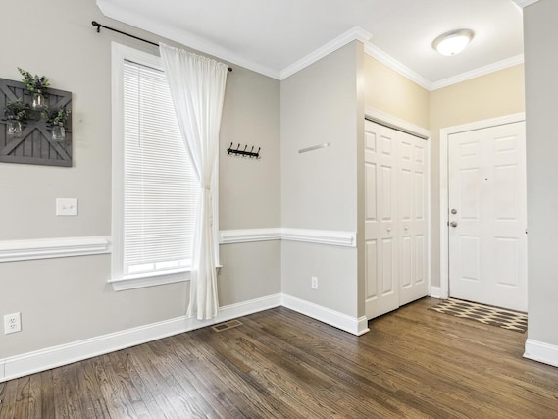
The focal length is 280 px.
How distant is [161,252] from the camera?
8.61 feet

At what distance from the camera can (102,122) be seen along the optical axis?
2.32 meters

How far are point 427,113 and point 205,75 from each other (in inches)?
113

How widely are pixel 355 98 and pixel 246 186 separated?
145cm

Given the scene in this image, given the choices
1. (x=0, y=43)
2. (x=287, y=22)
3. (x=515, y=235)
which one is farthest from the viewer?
(x=515, y=235)

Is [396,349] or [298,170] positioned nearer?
[396,349]

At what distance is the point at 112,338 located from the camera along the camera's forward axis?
2339mm

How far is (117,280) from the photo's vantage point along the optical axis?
7.74 ft

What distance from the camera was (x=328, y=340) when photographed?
2.54 meters

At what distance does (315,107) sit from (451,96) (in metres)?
1.93

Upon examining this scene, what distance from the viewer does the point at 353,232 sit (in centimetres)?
269

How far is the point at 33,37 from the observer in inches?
81.0

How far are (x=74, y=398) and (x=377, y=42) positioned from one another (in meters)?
3.77

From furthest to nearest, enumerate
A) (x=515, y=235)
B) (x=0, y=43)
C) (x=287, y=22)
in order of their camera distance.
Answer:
(x=515, y=235) → (x=287, y=22) → (x=0, y=43)

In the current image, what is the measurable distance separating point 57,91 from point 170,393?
2.28 metres

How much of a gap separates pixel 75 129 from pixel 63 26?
0.76 meters

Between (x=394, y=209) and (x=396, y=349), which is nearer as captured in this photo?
(x=396, y=349)

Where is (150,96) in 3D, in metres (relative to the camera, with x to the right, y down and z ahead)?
(-1.16, -1.02, 2.59)

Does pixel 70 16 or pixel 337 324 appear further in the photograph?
pixel 337 324

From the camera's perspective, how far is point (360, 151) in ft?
8.86

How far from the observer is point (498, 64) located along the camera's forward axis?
319 centimetres

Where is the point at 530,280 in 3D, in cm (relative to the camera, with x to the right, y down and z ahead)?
(194, 54, 217)

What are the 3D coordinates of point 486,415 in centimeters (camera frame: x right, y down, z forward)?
(117, 115, 158)
